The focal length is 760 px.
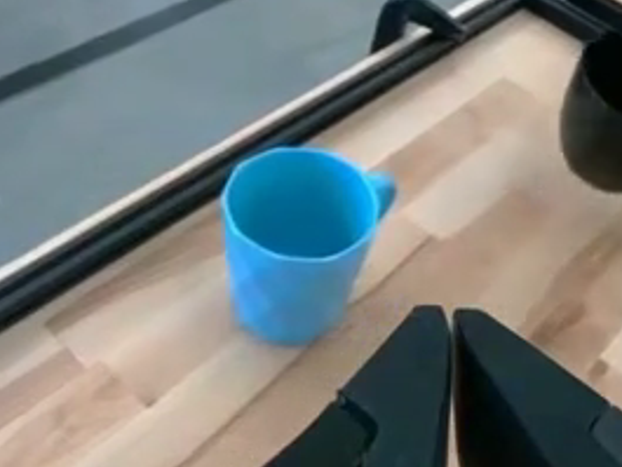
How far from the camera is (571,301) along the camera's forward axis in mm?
534

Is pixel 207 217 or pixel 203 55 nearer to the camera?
pixel 207 217

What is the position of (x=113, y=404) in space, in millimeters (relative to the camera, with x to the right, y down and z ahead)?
(-112, 98, 452)

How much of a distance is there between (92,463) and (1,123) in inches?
63.44

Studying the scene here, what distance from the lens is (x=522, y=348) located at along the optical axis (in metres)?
0.089

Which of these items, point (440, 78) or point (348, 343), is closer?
point (348, 343)

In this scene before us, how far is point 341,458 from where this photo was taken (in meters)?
0.063

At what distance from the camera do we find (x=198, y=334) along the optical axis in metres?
0.488

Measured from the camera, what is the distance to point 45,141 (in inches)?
72.38

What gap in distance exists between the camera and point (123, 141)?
1858 mm

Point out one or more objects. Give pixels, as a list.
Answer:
- light-blue mug [294, 242]

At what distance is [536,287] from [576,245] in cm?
6.1

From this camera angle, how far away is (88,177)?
177.6 cm

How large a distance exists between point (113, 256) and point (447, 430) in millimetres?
466

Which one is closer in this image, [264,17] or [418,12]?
[418,12]

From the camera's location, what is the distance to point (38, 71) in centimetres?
199.6

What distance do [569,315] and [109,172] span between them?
1426 millimetres

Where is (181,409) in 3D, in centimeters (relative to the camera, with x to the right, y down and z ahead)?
(-7.4, 10.2, 45.3)
